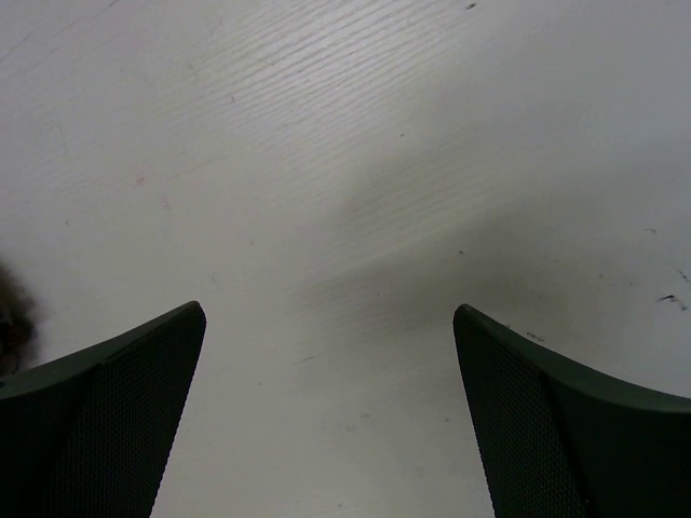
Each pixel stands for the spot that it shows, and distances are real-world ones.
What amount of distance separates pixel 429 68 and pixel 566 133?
72mm

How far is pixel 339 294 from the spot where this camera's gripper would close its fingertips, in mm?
99

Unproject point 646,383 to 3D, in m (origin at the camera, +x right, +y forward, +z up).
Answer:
(0.164, 0.229, -0.065)

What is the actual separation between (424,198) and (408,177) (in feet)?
0.04

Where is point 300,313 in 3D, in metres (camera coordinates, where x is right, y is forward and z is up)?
(-0.027, 0.258, -0.029)

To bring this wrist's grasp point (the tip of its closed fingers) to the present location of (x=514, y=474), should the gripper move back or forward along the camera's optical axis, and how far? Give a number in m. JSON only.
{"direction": "back", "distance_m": 0.052}

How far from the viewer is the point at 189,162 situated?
0.793ft

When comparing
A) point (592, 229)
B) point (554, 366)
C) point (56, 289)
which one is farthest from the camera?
point (56, 289)

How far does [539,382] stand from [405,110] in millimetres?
161

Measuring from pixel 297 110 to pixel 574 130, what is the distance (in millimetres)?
137

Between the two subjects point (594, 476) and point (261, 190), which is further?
point (261, 190)

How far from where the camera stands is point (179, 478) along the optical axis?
32.4cm

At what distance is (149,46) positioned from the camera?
0.739 ft

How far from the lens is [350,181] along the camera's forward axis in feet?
0.74

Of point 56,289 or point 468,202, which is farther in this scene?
point 56,289

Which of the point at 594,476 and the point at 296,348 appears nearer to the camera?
the point at 594,476

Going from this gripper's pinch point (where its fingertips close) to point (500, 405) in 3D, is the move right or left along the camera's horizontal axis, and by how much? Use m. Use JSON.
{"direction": "right", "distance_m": 0.045}

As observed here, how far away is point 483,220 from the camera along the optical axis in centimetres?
21.9

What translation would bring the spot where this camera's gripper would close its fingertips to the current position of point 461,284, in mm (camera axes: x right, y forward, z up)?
(70, 83, 6)

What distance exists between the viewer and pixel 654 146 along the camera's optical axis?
0.19 meters

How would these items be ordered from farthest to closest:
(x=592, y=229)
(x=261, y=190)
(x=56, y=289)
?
(x=56, y=289) > (x=261, y=190) > (x=592, y=229)

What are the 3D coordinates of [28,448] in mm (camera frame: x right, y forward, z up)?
(-52, 68, -30)

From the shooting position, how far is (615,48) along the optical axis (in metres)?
0.18

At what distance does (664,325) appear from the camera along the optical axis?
0.713 ft

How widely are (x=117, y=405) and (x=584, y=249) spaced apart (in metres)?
0.21

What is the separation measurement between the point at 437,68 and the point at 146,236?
19.5cm

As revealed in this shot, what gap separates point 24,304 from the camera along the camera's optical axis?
0.984 ft
